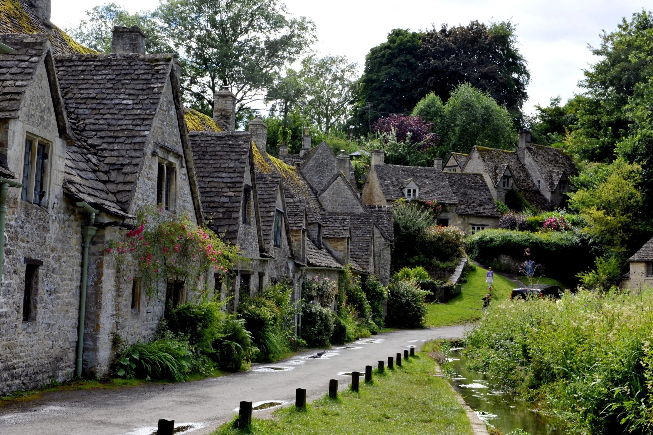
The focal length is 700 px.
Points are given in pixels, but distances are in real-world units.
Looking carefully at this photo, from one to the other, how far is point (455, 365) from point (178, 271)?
9.78 meters

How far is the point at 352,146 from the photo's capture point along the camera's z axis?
76.2 meters

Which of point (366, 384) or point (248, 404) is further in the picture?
point (366, 384)

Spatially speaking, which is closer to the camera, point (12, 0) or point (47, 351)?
point (47, 351)

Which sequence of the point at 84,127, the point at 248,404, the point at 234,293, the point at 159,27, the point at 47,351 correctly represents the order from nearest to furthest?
the point at 248,404
the point at 47,351
the point at 84,127
the point at 234,293
the point at 159,27

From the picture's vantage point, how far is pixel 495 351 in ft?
68.3

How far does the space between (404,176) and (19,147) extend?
5095cm

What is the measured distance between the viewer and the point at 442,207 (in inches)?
2393

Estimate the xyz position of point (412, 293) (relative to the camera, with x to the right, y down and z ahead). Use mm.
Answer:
(4814, 4265, 39000)

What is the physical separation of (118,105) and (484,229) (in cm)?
4760

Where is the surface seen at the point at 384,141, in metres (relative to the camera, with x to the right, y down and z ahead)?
(6.17, -8.11, 74.00)

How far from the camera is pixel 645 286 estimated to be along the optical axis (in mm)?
19469

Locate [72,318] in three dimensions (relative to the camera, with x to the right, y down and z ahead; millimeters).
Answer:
(-5055, 2014, 13828)

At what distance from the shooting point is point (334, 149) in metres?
74.6

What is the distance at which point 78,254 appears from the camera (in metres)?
14.0

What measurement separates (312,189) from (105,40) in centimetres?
2287

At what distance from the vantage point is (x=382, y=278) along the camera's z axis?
43125mm

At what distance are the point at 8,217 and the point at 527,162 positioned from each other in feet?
212

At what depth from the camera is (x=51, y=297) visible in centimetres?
1303

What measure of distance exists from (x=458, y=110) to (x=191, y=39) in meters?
32.9

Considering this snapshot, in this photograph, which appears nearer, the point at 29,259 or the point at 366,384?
the point at 29,259

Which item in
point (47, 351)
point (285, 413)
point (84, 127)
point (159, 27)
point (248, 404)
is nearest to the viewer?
point (248, 404)

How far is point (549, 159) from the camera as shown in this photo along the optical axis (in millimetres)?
71312
